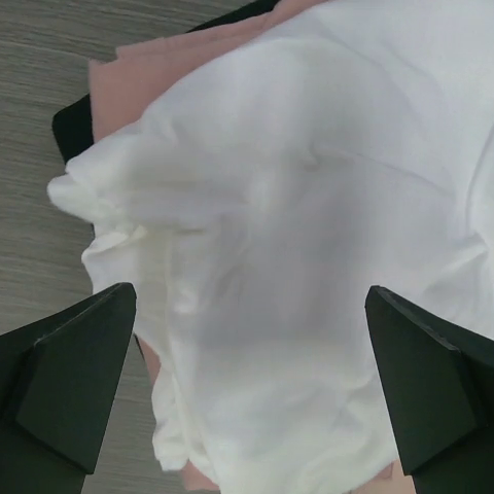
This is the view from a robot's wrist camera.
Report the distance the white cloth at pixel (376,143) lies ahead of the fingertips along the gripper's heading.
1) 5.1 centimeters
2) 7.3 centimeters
2)
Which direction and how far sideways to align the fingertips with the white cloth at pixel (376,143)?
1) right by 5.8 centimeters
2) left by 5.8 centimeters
1)
